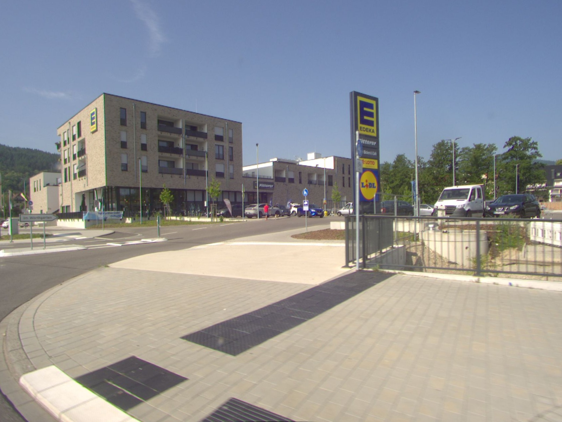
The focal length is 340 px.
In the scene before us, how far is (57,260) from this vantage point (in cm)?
1372

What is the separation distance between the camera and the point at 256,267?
31.6ft

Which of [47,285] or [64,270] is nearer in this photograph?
[47,285]

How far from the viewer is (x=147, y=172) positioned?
50.6 metres

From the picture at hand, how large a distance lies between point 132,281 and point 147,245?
42.0 feet

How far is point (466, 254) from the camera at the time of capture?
14761mm

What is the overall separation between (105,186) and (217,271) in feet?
151

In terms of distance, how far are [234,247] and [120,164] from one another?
38824 millimetres

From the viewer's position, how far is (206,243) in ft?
65.9

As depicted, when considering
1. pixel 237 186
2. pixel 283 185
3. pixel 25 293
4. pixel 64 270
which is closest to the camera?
pixel 25 293

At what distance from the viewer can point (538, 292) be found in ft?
21.7

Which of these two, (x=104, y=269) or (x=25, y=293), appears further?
(x=104, y=269)

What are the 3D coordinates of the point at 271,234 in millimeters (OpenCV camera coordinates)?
(-635, 1490, 22431)

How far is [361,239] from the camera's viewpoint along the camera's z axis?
32.2ft

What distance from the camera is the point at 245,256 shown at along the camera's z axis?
39.3 ft

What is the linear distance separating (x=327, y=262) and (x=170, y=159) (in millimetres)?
50774

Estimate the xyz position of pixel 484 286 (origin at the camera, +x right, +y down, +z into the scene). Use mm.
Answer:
(4068, 1452, 6994)

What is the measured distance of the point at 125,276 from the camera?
8484 mm

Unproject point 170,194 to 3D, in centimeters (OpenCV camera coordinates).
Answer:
(-1436, -197, 4444)

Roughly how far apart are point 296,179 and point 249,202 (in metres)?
12.7

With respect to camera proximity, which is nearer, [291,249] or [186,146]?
[291,249]

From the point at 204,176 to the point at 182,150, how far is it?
5.60 m

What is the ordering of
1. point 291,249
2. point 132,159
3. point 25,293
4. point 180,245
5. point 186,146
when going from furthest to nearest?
point 186,146 → point 132,159 → point 180,245 → point 291,249 → point 25,293
